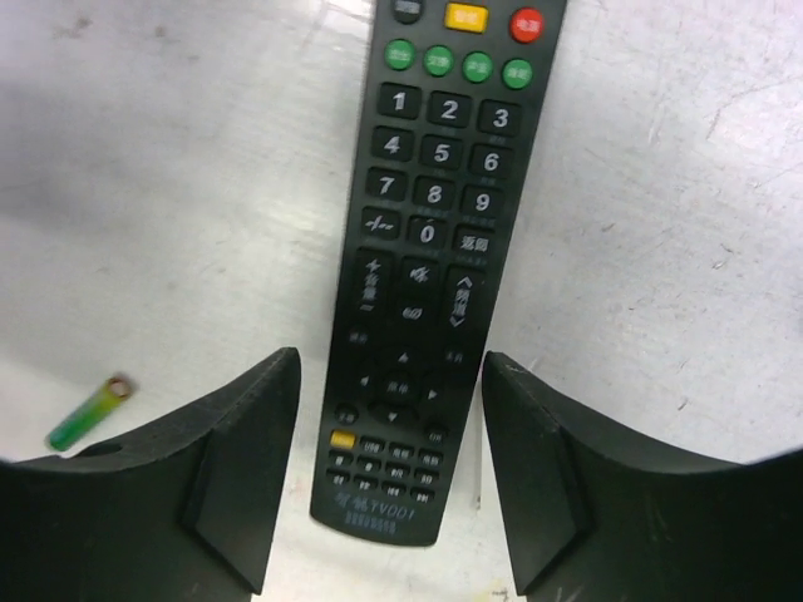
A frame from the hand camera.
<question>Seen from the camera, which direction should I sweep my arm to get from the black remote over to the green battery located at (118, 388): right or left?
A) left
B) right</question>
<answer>A</answer>
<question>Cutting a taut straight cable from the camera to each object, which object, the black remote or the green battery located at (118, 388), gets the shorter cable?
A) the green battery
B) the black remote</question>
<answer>B</answer>
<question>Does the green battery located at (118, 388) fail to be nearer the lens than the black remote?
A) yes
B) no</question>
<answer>A</answer>
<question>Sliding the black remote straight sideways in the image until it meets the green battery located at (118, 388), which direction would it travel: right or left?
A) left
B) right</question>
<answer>A</answer>
